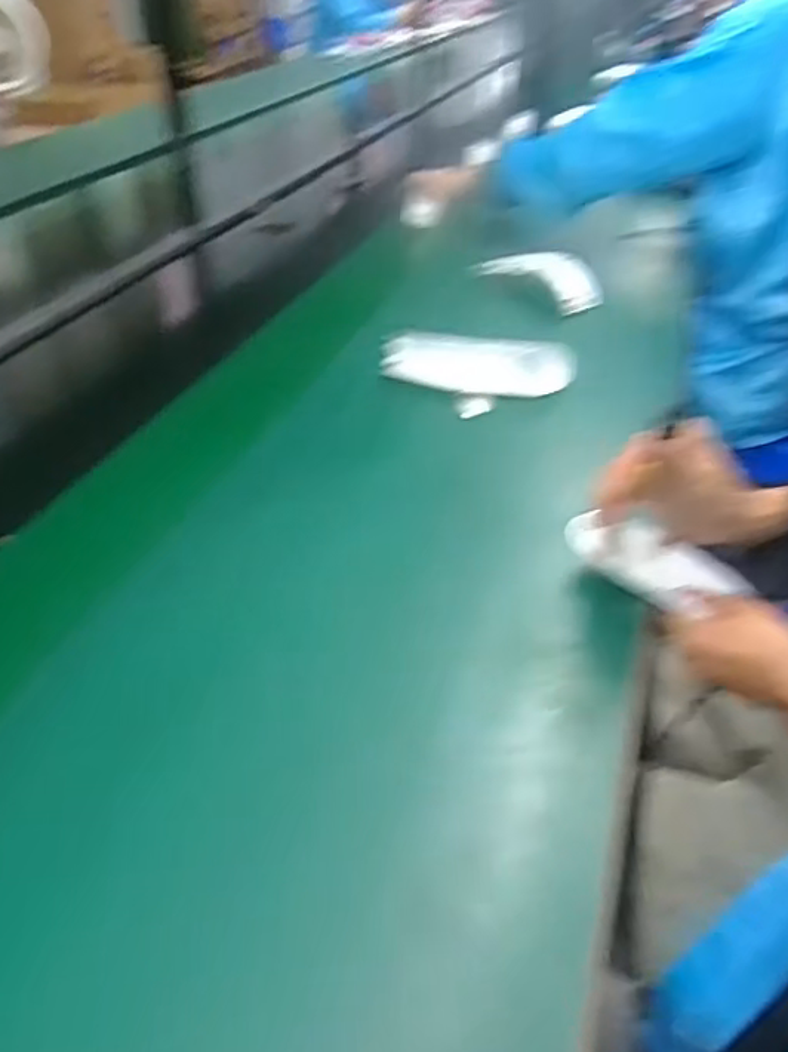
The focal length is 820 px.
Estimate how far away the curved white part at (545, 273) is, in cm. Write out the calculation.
Endpoints: (473, 269), (602, 303)
Physical span: about 17.8 cm
Span in pixels = sqrt((602 - 473)^2 + (303 - 269)^2) = 133 px
Depth = focal length * physical span / span in pixels = 820 * 17.8 / 133 = 109.7 cm
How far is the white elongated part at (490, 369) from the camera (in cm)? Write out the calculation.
Endpoints: (381, 359), (575, 374)
Physical span: about 21.7 cm
Span in pixels = sqrt((575 - 381)^2 + (374 - 359)^2) = 195 px
Depth = focal length * physical span / span in pixels = 820 * 21.7 / 195 = 91.3 cm
